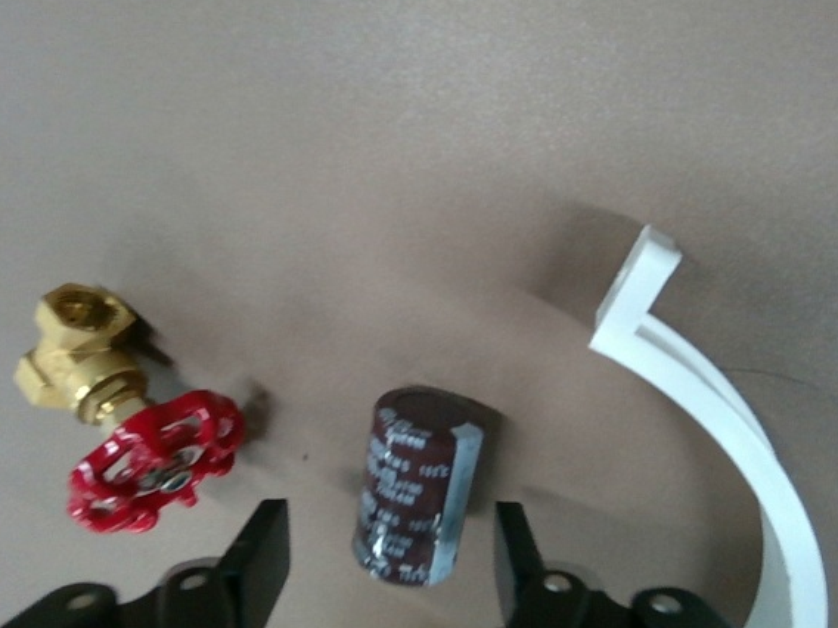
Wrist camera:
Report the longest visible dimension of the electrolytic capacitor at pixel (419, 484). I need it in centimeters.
5.1
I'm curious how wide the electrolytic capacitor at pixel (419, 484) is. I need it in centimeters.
2.8
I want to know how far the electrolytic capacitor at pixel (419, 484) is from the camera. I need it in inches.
5.4
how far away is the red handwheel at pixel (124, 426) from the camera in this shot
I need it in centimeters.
14.7
